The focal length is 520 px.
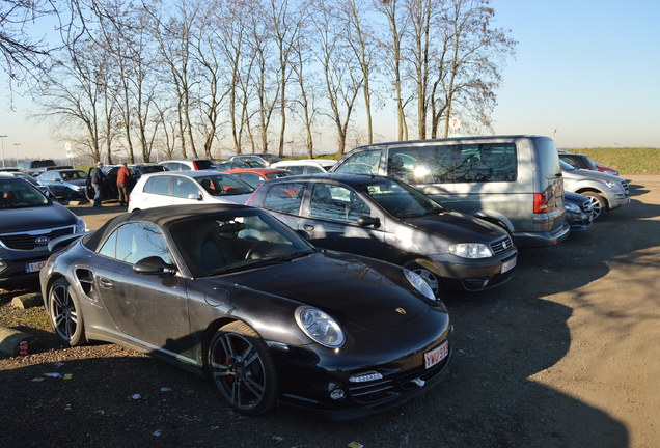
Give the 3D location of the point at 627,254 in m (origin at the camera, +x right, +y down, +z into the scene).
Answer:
(5.22, 0.54, 9.10)

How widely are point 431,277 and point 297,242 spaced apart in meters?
2.02

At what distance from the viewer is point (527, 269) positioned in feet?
26.5

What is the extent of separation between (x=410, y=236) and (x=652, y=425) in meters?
3.22

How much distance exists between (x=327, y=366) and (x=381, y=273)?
1392 millimetres

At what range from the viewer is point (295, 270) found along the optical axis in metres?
4.22

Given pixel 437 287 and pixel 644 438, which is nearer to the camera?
pixel 644 438

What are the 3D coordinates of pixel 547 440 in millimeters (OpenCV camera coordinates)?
(1370, 1363, 3264)

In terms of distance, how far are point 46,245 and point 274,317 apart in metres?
5.28

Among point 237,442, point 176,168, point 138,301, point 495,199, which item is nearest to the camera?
point 237,442

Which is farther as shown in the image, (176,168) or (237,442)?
(176,168)

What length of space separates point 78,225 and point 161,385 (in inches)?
187

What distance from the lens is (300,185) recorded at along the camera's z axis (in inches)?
287

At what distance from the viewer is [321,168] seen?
56.7 feet

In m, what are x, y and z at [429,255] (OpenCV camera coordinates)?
(1.16, 0.37, 6.06)

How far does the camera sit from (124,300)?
4.41m

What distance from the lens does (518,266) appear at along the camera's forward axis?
8.31m

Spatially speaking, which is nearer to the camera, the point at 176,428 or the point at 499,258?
the point at 176,428

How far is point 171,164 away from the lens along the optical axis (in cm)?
2431

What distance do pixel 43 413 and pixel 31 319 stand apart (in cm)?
280

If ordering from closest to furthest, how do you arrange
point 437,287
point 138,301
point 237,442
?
point 237,442 < point 138,301 < point 437,287

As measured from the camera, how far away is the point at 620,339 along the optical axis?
507 cm

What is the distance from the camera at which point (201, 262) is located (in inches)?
163
